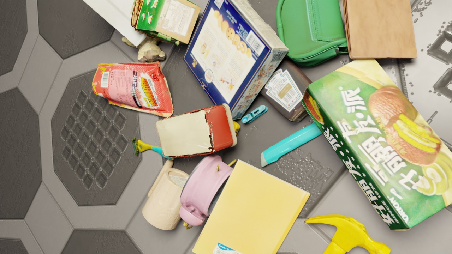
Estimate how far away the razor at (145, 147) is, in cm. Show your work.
Edge pixels: (132, 145), (173, 159)
Actual size parallel to the image plane ≈ 10.0 cm
Apparent size = √((173 - 132)² + (159 - 145)²) = 43 px
Focal length ≈ 320 px
Distance = focal length × actual size / apparent size = 320 × 10.0 / 43 = 74.4 cm
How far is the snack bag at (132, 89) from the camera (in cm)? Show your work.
Edge pixels: (92, 89), (169, 89)
Actual size parallel to the image plane ≈ 18.2 cm
Apparent size = 169 - 92 = 77 px
Distance = focal length × actual size / apparent size = 320 × 18.2 / 77 = 75.6 cm
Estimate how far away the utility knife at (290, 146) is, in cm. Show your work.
Edge pixels: (260, 162), (318, 127)
Actual size parallel to the image plane ≈ 12.3 cm
Apparent size = √((318 - 260)² + (162 - 127)²) = 68 px
Distance = focal length × actual size / apparent size = 320 × 12.3 / 68 = 57.9 cm
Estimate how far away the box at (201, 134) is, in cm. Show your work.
Edge pixels: (160, 142), (233, 124)
Actual size parallel to the image plane ≈ 14.9 cm
Apparent size = √((233 - 160)² + (142 - 124)²) = 75 px
Distance = focal length × actual size / apparent size = 320 × 14.9 / 75 = 63.6 cm
